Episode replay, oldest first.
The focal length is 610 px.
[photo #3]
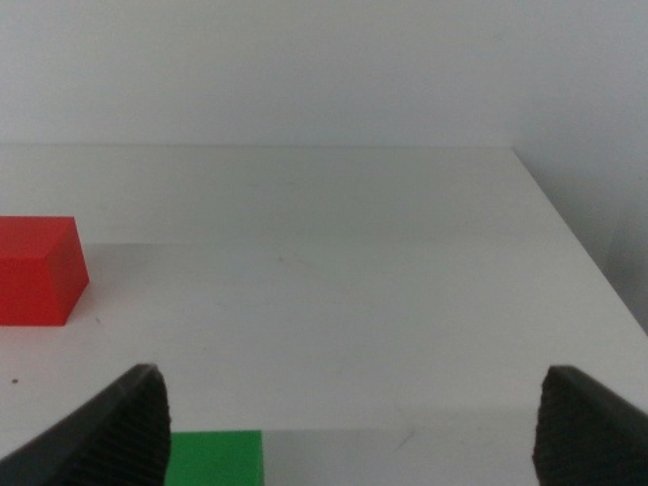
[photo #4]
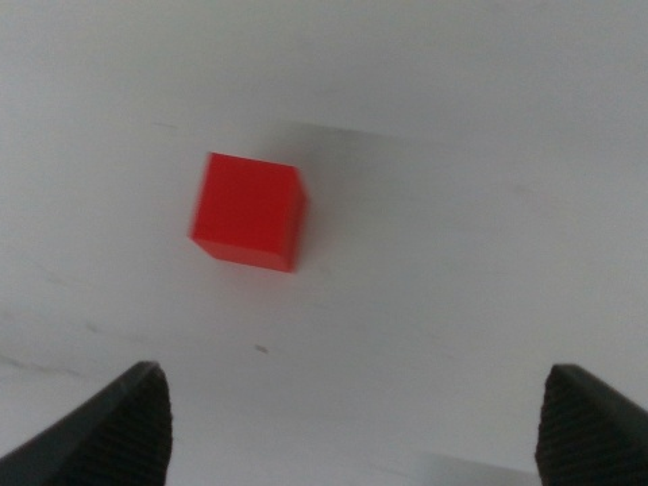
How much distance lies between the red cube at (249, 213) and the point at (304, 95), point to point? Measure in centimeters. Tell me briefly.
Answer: I get 11 cm.
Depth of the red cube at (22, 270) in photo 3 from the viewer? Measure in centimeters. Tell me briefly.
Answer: It's 36 cm away.
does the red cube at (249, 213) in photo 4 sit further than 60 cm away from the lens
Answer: No.
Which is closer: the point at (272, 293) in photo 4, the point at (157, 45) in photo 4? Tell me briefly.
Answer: The point at (272, 293) in photo 4, it seems.
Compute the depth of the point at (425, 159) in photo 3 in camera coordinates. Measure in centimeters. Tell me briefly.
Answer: Maybe 61 cm.
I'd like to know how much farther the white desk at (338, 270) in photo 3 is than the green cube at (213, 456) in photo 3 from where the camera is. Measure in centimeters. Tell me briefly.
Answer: That's about 21 cm.
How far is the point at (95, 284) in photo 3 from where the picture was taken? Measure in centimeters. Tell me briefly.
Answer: About 42 cm from the camera.
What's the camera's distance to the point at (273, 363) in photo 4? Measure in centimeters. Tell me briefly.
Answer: Roughly 35 cm from the viewpoint.
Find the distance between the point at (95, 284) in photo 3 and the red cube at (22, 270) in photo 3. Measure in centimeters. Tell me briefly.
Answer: That's roughly 6 cm.
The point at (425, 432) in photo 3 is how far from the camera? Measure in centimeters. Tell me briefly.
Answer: Looks like 31 cm.
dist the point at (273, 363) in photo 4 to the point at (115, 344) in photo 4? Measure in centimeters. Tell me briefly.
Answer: About 9 cm, straight-line.
